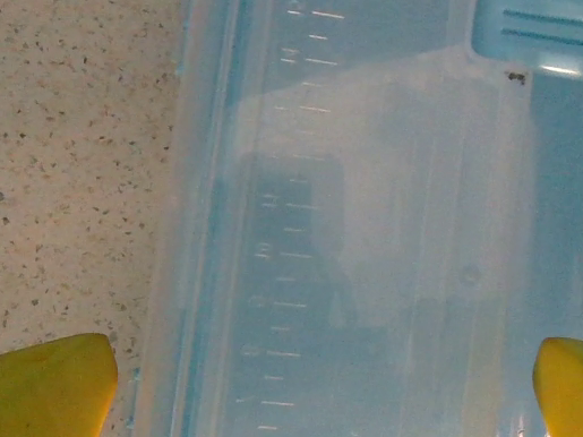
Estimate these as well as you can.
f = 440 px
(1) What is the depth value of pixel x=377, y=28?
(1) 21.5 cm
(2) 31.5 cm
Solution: 1
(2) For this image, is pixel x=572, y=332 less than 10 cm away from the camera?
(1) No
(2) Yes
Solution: 1
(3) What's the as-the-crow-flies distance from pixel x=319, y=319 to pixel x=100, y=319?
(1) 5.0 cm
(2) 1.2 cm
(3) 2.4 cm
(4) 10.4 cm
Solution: 4
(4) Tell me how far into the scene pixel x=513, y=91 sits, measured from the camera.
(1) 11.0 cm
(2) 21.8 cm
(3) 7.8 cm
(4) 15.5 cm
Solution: 2
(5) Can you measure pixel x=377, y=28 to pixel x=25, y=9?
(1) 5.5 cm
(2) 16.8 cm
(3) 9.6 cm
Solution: 2
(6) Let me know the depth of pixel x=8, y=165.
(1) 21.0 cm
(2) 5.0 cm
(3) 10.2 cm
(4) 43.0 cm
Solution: 1
